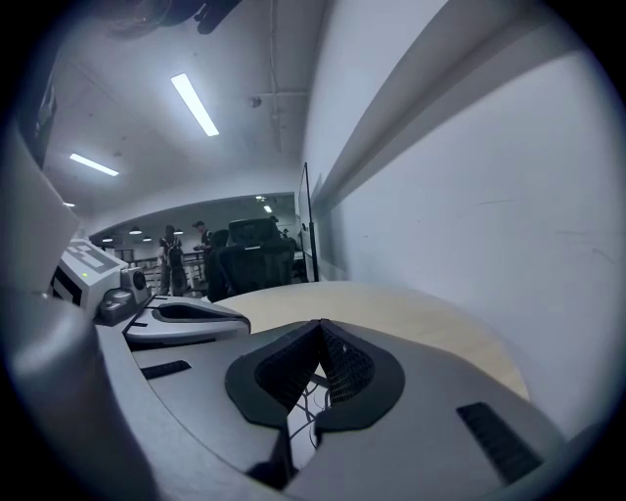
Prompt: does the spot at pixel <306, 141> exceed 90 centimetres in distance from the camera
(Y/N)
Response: Y

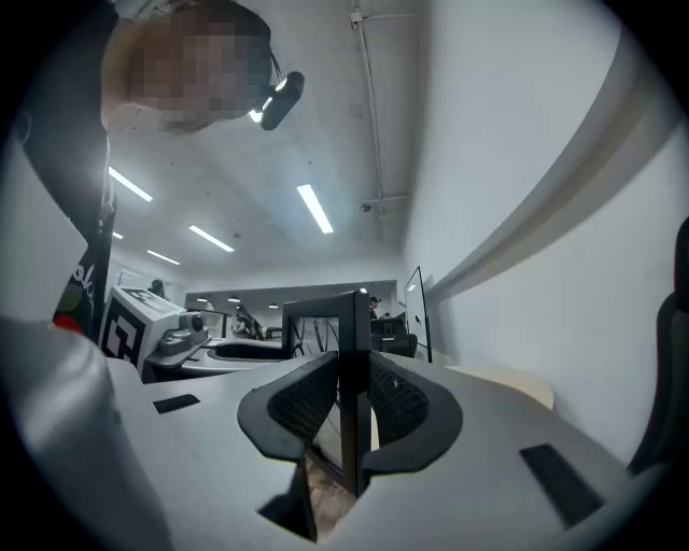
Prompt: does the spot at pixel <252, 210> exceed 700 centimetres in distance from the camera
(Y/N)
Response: N

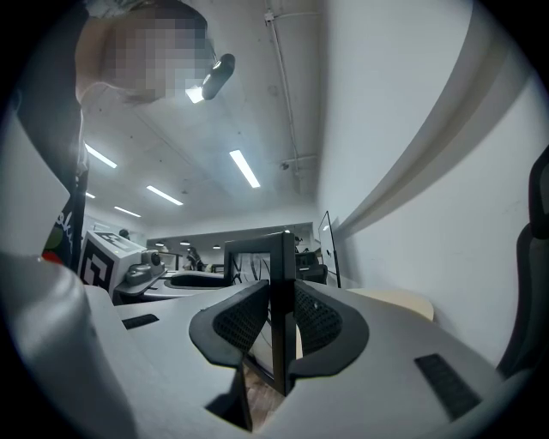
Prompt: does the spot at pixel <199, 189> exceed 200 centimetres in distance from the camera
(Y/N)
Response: Y

